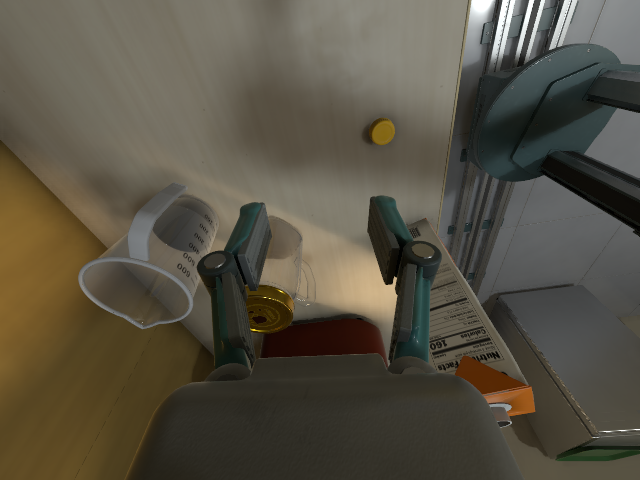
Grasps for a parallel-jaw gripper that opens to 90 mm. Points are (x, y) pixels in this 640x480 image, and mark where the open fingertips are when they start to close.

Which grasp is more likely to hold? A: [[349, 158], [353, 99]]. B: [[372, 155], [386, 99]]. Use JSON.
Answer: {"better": "B", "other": "misses"}

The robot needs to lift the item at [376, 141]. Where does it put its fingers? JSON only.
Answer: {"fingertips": [[362, 145], [400, 113]]}

